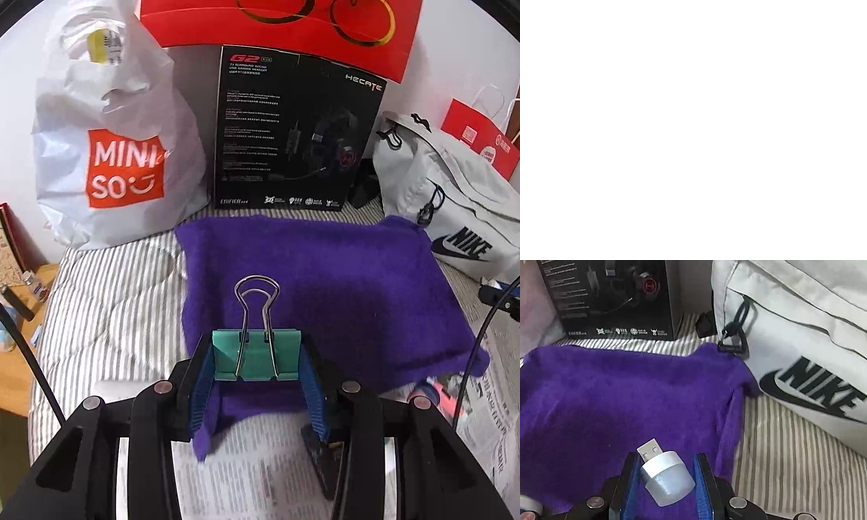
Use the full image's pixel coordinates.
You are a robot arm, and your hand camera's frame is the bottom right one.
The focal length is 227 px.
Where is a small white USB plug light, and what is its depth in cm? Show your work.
Pixel: (667, 476)
Opposite edges: (644, 482), (682, 460)
Size in pixels = √((682 − 644)² + (482 − 460)²) = 44 px
Actual size ≈ 2.2 cm
Distance from the camera = focal length × actual size ÷ size in pixels = 227 × 2.2 ÷ 44 = 11.4 cm
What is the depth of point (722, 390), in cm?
25.5
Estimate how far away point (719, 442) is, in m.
0.24
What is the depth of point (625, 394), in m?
0.29
